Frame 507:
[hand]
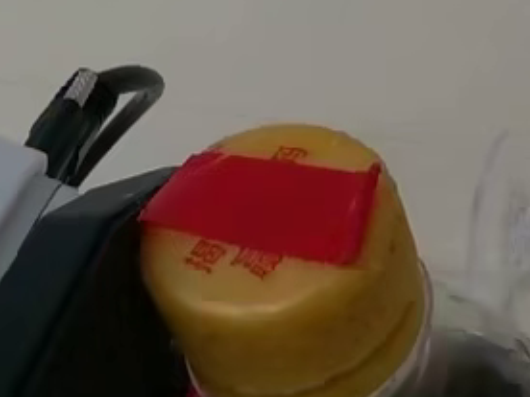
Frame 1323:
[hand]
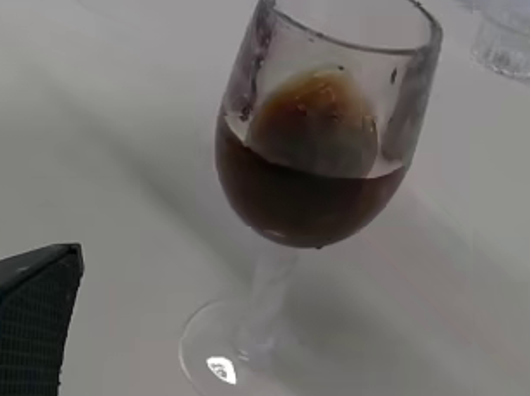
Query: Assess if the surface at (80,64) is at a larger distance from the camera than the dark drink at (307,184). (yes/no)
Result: yes
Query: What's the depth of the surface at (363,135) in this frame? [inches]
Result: 8 in
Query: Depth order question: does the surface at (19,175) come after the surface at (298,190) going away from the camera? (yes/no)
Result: yes
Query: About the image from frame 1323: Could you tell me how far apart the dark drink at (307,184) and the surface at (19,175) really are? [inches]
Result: 9 in
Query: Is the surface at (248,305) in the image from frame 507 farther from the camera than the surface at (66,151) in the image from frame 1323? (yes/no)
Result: no
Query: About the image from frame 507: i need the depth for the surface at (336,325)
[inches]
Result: 3 in
